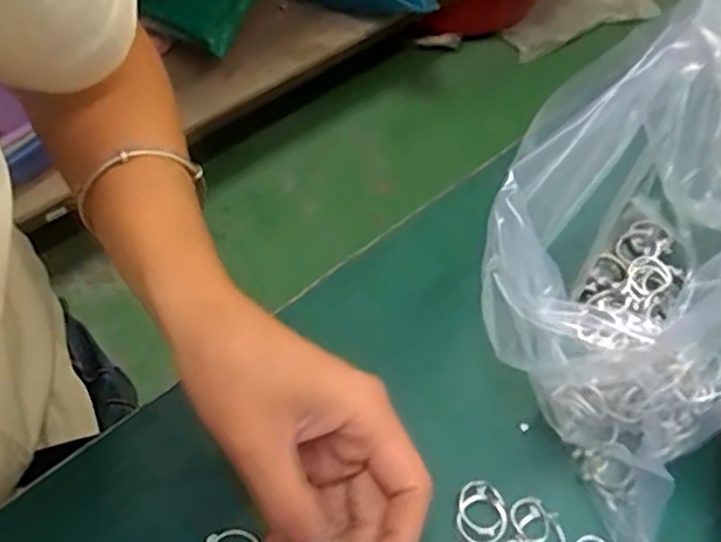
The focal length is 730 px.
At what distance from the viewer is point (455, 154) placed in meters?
1.376

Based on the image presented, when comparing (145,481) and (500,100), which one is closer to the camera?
(145,481)

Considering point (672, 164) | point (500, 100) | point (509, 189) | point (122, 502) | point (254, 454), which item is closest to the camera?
point (254, 454)

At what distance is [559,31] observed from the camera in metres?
1.522

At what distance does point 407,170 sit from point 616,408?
3.506 ft

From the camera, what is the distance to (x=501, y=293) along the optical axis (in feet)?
0.992

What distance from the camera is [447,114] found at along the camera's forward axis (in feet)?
4.624

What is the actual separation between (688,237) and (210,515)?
0.921ft

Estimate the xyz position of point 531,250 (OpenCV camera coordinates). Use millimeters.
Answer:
(68, -8, 297)

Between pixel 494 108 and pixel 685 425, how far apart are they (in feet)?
3.697

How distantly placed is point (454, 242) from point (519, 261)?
0.122 m

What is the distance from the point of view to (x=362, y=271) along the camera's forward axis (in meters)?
0.413

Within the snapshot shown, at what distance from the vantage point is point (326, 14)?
1277 millimetres

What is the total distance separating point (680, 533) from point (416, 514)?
0.496 ft

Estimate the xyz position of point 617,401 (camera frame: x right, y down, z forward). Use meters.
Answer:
(0.120, 0.061, 0.353)

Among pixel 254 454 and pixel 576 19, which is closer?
pixel 254 454

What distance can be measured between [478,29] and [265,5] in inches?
20.63

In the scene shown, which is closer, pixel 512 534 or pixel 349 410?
pixel 349 410

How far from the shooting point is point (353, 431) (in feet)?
0.890

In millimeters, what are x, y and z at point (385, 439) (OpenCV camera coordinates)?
(9, 62, 271)

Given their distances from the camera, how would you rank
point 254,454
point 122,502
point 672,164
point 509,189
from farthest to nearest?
1. point 672,164
2. point 122,502
3. point 509,189
4. point 254,454

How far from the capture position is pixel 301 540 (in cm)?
26.0

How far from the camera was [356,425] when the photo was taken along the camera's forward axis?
27.0cm
